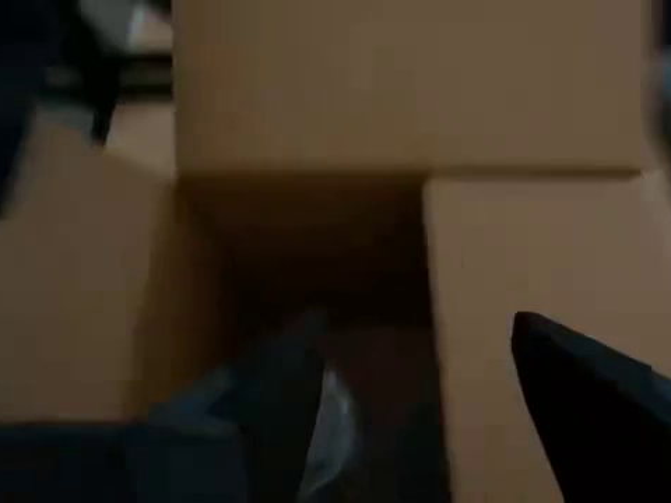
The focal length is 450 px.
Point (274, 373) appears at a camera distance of 0.073 metres.
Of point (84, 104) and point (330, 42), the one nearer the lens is point (330, 42).
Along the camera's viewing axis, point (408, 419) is 0.428 metres out.
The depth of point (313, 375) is 0.095 metres.
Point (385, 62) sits 0.232 metres from the camera.
